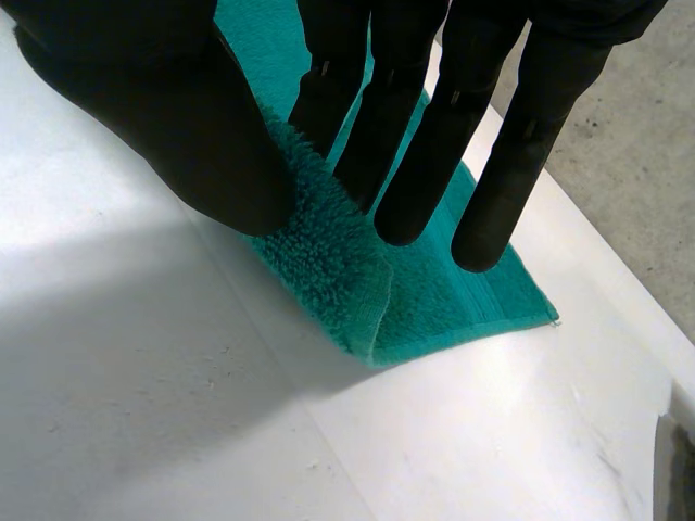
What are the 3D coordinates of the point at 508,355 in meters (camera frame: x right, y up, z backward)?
(0.094, -0.056, -0.243)

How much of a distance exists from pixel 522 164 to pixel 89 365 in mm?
137

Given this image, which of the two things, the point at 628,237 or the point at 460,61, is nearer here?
the point at 460,61

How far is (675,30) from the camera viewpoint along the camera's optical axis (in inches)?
18.53

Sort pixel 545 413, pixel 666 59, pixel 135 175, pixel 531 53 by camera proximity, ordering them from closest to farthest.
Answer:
1. pixel 531 53
2. pixel 135 175
3. pixel 545 413
4. pixel 666 59

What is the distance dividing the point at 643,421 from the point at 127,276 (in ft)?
1.123

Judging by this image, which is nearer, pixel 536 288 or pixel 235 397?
pixel 235 397

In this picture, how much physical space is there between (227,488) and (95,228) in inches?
3.60

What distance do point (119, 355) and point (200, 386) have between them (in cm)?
2.5

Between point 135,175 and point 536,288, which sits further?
point 536,288

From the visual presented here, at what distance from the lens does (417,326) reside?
210mm

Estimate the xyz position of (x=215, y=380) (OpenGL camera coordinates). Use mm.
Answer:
(-40, -39, -135)

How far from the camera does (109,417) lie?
113 millimetres

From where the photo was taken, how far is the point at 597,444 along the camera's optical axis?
9.78 inches

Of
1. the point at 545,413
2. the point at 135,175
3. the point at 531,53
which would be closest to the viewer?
the point at 531,53

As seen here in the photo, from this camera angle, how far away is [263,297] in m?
0.163

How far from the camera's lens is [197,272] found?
0.152 meters

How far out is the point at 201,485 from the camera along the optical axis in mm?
116

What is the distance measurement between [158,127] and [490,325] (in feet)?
0.733

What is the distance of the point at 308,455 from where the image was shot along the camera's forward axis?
5.47 inches

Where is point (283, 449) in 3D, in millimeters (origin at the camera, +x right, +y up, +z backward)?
(-19, -61, -135)

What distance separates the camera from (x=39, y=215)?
0.432 feet

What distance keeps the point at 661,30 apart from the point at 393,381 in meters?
0.545
